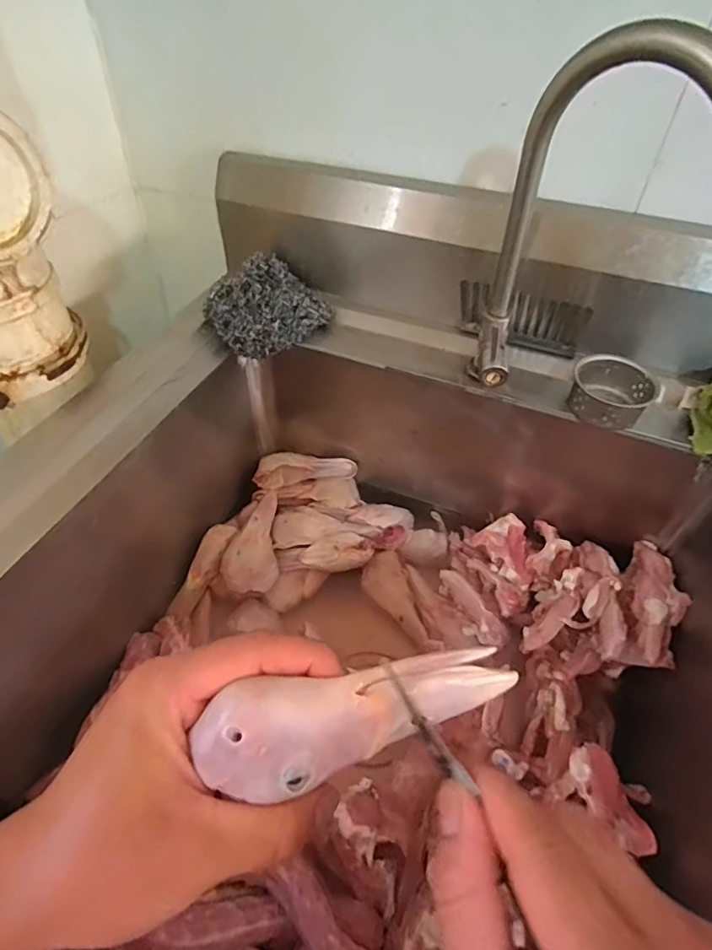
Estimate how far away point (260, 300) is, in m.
0.541
